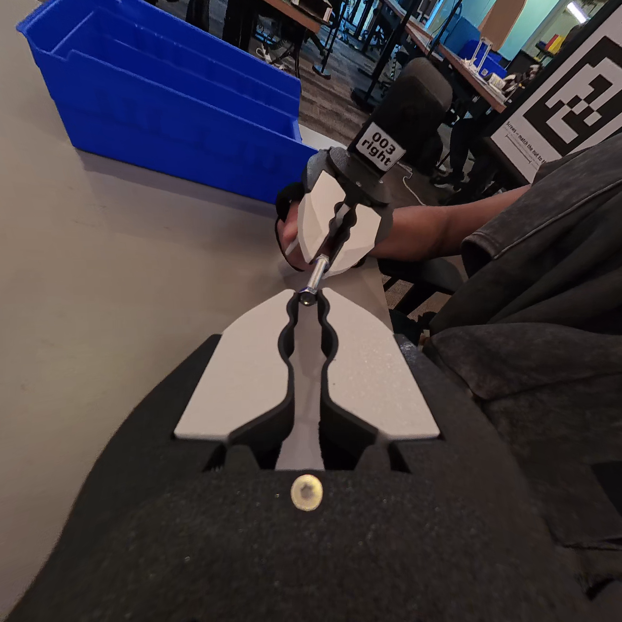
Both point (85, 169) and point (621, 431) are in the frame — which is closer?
point (621, 431)

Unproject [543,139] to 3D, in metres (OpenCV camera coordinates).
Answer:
(0.531, -0.392, 0.595)

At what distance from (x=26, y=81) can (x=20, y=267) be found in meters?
0.293

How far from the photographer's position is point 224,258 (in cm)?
31.2

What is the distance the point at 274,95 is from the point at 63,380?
0.494 meters

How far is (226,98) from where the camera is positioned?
0.427 meters

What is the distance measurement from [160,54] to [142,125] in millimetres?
194

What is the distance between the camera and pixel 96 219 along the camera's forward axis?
270 millimetres

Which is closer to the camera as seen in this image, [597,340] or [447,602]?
[447,602]

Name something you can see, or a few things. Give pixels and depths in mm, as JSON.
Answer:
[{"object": "table", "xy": [101, 286], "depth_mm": 239}, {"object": "nut", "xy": [307, 300], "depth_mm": 142}]

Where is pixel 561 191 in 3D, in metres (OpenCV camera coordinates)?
(0.313, -0.149, 0.325)

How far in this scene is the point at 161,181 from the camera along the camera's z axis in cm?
33.3

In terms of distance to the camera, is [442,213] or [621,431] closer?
[621,431]

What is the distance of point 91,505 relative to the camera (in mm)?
50

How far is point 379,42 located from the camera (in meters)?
4.996

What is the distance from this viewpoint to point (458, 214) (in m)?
0.461

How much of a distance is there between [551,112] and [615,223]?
1.700 ft

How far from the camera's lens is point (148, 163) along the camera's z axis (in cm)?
32.5
